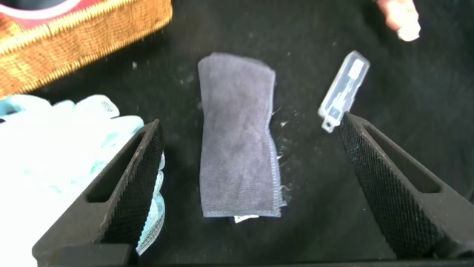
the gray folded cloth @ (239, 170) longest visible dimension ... 17.2 cm.
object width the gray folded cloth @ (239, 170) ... 7.7 cm.
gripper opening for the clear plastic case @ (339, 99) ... 3.7 cm.
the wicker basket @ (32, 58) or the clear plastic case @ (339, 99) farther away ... The clear plastic case.
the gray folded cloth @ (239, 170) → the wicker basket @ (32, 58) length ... 21.8 cm.
